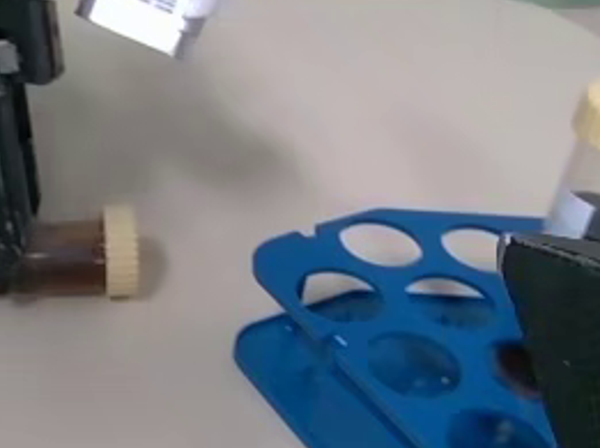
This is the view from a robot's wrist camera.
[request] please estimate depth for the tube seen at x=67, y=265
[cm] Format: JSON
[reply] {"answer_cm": 32.7}
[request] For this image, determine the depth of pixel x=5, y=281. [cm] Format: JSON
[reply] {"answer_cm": 31.0}
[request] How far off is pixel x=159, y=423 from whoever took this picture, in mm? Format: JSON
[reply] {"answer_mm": 292}
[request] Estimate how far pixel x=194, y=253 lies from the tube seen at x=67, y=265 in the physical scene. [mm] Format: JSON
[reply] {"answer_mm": 57}
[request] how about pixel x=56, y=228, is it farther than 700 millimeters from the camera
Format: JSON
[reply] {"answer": false}
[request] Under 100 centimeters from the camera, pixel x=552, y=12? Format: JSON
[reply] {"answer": true}
